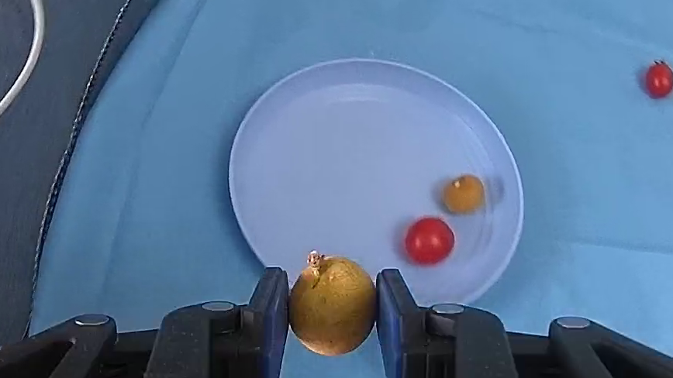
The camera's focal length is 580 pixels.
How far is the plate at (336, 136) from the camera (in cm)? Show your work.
Actual size ≈ 19.1 cm
Edge pixels: (233, 142), (523, 208)
Size in the image = √((523 − 233)² + (208 − 142)²) = 297 px
Depth = focal length × actual size ÷ size in the image = 580 × 19.1 ÷ 297 = 37.3 cm
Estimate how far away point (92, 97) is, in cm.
34.7
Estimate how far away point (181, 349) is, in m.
0.085
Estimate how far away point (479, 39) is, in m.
0.468
